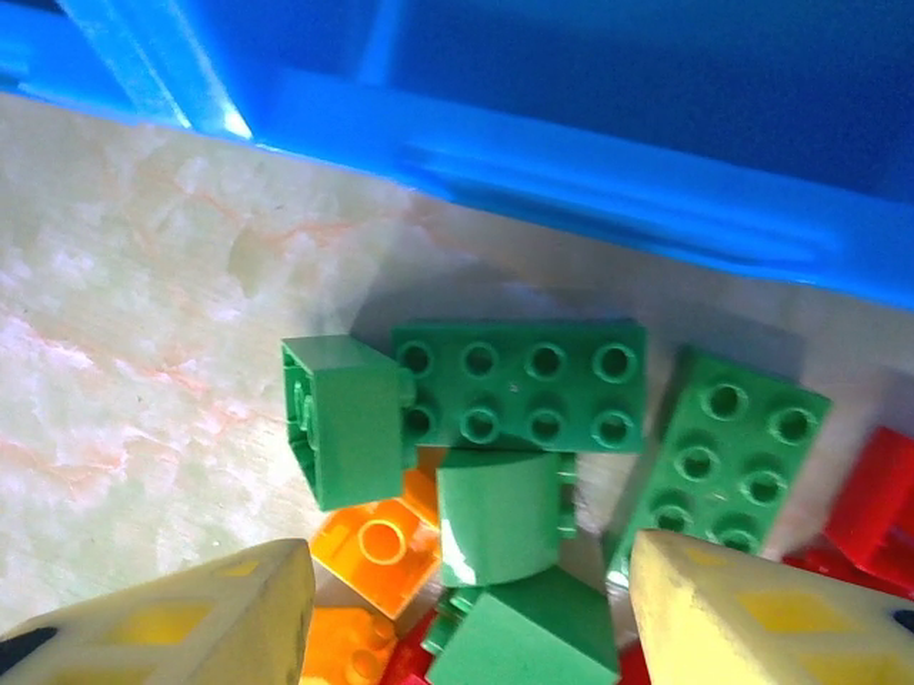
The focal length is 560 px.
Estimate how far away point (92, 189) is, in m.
0.173
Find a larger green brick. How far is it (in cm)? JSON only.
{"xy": [540, 628], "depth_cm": 13.5}
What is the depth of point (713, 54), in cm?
13.4
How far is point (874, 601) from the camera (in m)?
0.065
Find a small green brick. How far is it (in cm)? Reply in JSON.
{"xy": [347, 391], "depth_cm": 11.8}
